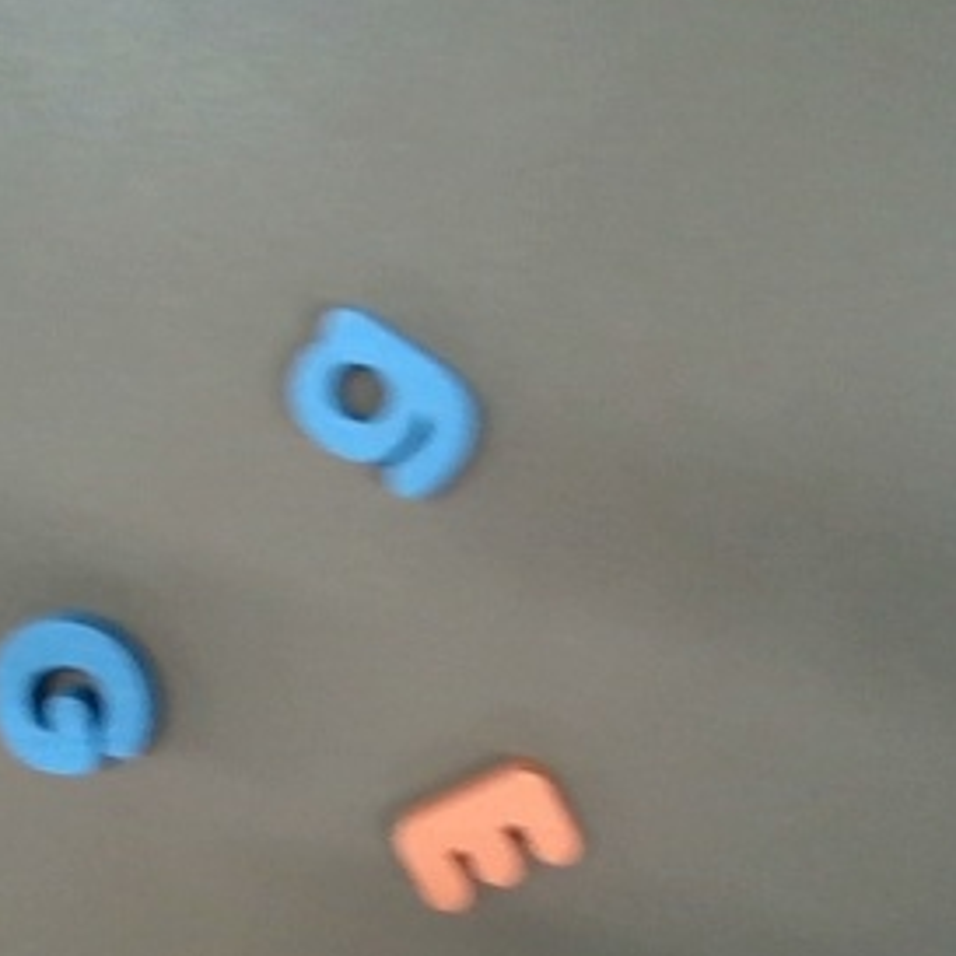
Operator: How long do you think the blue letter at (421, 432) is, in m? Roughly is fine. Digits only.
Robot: 0.04
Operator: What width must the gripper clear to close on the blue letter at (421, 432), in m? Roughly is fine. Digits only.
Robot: 0.02
